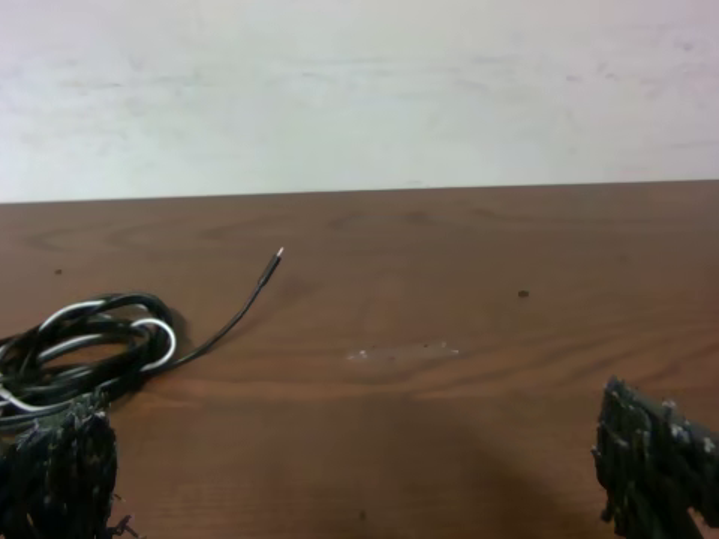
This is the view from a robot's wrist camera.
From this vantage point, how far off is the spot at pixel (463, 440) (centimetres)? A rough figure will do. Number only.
28
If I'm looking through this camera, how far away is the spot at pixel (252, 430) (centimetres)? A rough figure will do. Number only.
29
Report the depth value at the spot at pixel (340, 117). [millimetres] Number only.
549
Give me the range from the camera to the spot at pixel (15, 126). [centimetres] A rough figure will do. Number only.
54
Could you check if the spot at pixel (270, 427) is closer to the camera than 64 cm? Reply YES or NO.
YES.
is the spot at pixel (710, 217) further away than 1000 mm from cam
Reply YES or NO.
NO.
